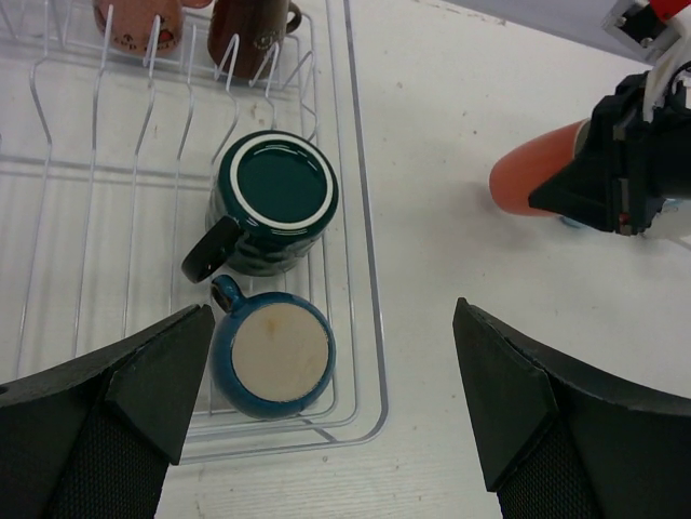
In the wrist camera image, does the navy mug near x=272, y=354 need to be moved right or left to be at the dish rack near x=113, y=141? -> left
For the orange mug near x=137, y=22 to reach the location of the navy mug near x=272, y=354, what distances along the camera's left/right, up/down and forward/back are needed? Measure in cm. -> 11.9 cm right, 24.5 cm down, 6.5 cm back
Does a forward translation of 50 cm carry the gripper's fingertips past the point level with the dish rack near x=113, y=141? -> yes
